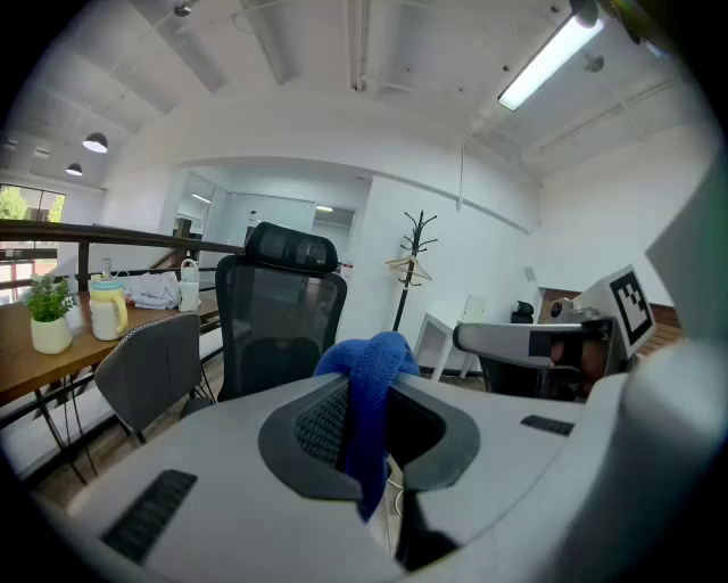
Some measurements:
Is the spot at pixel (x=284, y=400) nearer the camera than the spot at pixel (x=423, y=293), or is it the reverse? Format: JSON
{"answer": "spot at pixel (x=284, y=400)"}
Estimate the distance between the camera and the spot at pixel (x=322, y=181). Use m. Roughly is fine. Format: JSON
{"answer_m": 3.5}
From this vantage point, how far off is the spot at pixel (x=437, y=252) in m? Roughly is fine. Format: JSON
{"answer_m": 1.8}
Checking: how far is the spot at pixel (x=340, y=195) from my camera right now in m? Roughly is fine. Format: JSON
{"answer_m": 3.5}
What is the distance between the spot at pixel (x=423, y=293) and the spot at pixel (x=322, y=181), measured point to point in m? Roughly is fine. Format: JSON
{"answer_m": 3.3}
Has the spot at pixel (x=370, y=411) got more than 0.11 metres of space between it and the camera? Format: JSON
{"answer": false}
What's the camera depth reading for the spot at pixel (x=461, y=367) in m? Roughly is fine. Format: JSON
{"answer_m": 2.0}
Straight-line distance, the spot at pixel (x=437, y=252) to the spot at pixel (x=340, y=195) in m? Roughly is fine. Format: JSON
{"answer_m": 2.7}
